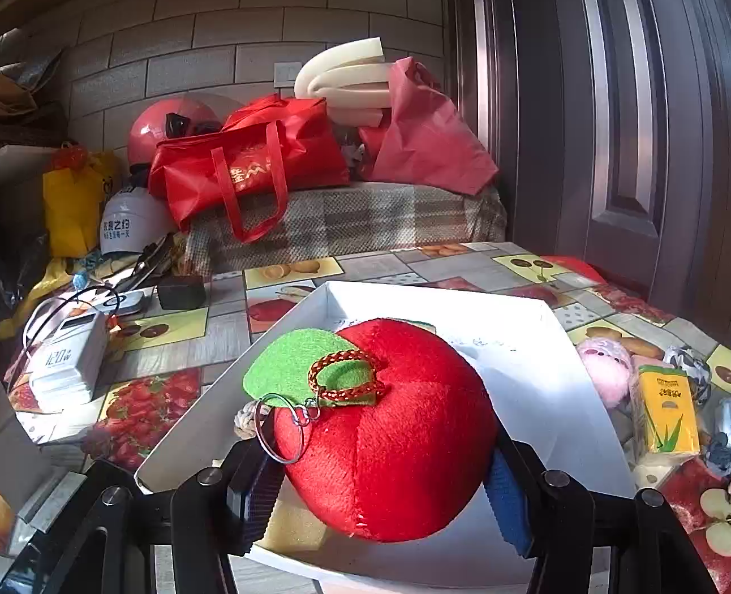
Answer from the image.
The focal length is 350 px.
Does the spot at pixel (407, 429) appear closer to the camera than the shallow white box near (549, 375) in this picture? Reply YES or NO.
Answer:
YES
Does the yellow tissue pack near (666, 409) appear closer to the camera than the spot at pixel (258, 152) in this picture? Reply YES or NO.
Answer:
YES
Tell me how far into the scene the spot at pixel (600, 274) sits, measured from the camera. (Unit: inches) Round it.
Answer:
about 30 inches
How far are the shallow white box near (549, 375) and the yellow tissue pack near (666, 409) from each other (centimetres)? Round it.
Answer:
about 12 centimetres
